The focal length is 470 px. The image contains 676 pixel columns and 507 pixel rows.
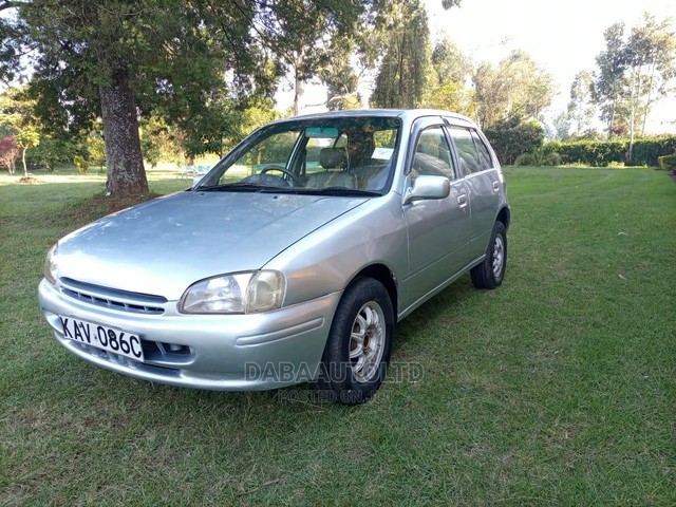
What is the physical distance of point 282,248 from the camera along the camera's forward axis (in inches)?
80.7

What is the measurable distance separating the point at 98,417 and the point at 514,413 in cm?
214

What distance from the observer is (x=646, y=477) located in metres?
1.95

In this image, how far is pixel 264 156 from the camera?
11.6 ft

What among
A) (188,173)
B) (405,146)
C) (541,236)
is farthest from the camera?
(188,173)

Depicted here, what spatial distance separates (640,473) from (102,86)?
8.47 m

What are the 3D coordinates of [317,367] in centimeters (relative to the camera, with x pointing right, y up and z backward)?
(-10, -53, -215)

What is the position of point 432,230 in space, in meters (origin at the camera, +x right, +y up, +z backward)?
(0.61, 0.15, -3.01)

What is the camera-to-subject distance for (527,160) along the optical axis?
30.6 m

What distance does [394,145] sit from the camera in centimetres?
302

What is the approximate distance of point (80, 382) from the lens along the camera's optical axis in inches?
107

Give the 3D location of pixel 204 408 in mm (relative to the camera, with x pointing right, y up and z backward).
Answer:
(-707, -819, -2465)

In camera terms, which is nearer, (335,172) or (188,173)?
(335,172)

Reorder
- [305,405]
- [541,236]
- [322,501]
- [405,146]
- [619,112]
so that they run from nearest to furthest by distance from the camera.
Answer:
1. [322,501]
2. [305,405]
3. [405,146]
4. [541,236]
5. [619,112]

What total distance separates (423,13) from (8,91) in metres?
13.1

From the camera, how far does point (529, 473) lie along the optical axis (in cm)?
198

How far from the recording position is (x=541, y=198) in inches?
452

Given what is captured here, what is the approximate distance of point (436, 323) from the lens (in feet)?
11.8

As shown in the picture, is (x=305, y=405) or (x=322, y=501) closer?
(x=322, y=501)

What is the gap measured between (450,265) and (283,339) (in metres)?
1.80

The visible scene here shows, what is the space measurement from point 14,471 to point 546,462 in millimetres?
2313

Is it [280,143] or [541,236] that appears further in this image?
[541,236]

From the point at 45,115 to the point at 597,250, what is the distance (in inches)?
446
